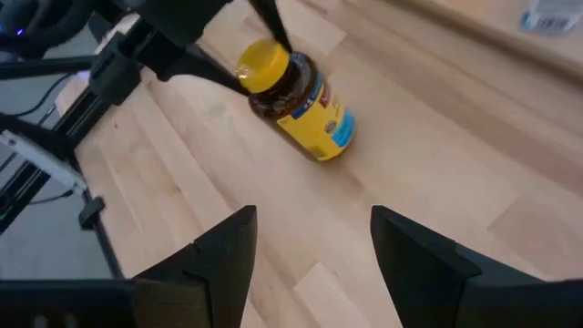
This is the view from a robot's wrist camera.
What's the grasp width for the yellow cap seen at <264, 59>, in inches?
1.8 inches
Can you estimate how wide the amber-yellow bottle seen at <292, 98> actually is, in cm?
6.1 centimeters
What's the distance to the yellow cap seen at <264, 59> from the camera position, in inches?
9.5 inches
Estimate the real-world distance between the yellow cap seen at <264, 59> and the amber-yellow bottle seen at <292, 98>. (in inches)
1.6 inches
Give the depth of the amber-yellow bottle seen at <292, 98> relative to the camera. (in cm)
25.6 centimeters
